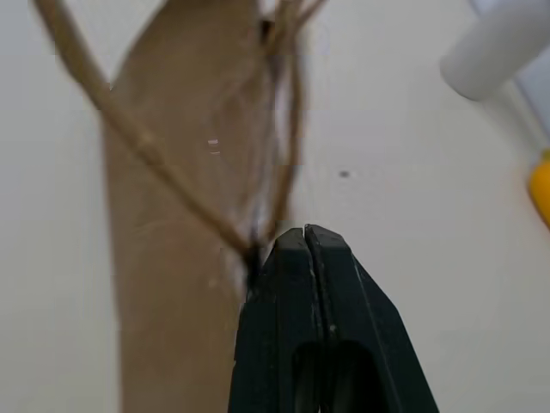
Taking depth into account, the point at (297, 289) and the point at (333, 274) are 0.008 m apart.
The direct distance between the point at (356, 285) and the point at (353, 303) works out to 0.005 m.
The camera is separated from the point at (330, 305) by 0.062 m.
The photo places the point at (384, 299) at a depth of 0.066 m.
